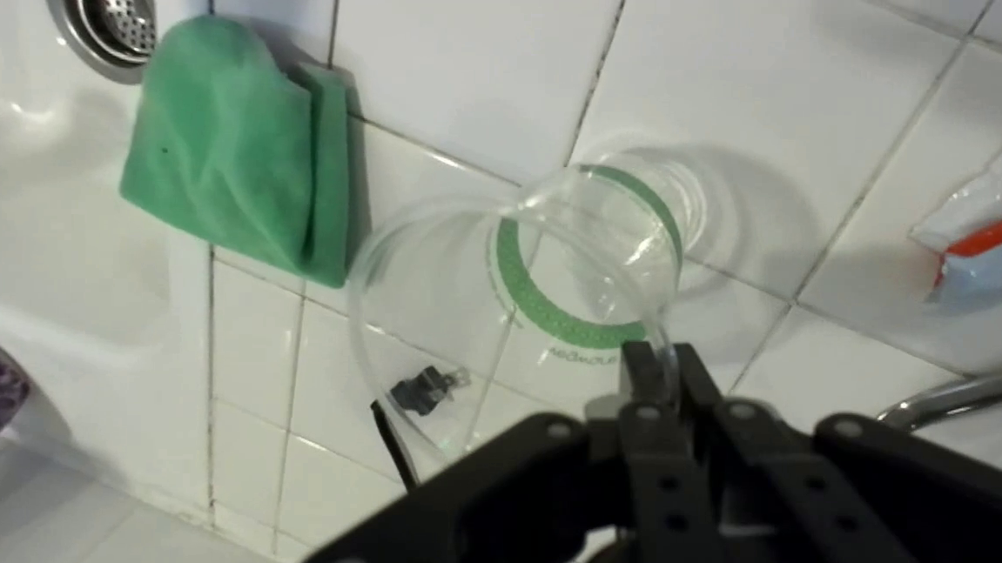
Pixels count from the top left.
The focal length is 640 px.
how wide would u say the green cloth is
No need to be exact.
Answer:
0.10 meters
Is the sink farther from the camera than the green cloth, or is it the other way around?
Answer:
the sink
